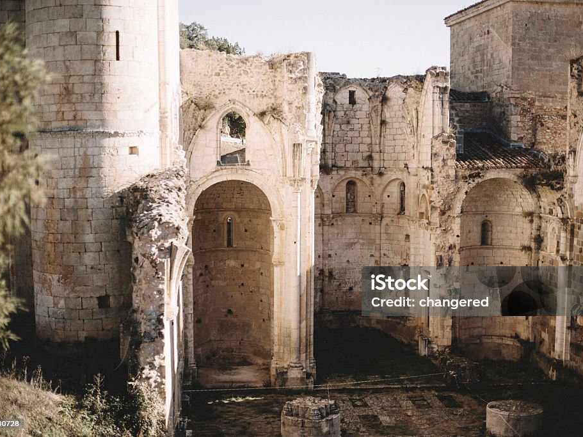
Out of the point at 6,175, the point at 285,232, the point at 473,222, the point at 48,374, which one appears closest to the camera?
the point at 6,175

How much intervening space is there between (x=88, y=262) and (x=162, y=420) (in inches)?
141

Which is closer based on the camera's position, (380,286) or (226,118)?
(380,286)

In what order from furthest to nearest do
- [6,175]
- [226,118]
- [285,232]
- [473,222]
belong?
[226,118] → [473,222] → [285,232] → [6,175]

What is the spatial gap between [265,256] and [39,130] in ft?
29.8

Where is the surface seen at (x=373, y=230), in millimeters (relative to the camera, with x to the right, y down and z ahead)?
(2862, 402, 24085)

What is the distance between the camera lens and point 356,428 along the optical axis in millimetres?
16565

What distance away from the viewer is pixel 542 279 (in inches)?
819

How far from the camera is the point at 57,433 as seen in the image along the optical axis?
10689mm

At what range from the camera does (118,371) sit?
42.2 feet

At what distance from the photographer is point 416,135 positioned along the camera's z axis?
72.3 ft

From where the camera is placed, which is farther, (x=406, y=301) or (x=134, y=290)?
(x=406, y=301)

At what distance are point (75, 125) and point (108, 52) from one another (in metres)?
1.57

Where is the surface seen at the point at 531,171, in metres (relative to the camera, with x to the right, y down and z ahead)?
(7.23, -1.41, 20.72)

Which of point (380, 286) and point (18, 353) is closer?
point (18, 353)

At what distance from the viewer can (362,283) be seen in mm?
24307

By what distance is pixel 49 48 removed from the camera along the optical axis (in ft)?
44.2

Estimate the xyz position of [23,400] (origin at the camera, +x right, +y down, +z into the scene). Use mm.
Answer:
(-4280, 2912, 11054)

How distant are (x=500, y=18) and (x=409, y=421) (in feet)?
49.1

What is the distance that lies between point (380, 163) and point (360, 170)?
2.36 ft

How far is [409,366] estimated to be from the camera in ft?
67.7

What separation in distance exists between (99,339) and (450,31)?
67.2ft

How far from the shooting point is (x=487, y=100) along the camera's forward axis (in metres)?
24.6
